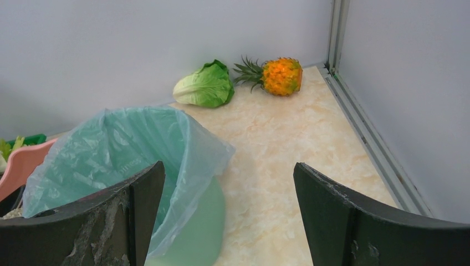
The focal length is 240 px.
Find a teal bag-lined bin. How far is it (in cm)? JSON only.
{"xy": [129, 138], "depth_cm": 40.5}
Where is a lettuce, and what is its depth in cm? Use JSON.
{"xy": [203, 90], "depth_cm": 67.4}
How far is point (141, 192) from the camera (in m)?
0.11
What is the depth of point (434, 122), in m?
0.43
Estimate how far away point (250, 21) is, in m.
0.63
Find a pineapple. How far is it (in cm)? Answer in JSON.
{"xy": [278, 75], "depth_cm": 61.6}
